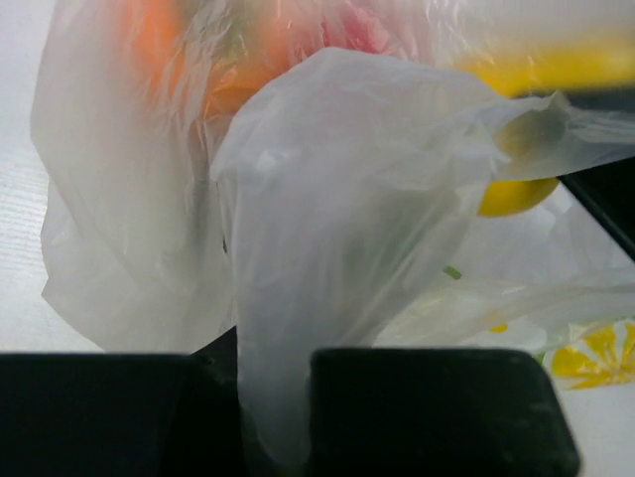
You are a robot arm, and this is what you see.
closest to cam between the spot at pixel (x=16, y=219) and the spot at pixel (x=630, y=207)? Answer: The spot at pixel (x=630, y=207)
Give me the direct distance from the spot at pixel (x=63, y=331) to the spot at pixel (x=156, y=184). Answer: 8.9 cm
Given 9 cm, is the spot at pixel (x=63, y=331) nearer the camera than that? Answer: No
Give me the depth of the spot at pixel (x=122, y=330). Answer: 20.2 cm
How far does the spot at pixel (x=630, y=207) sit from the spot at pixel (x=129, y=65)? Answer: 23.5 cm
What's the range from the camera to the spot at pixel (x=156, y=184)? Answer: 20.0 cm
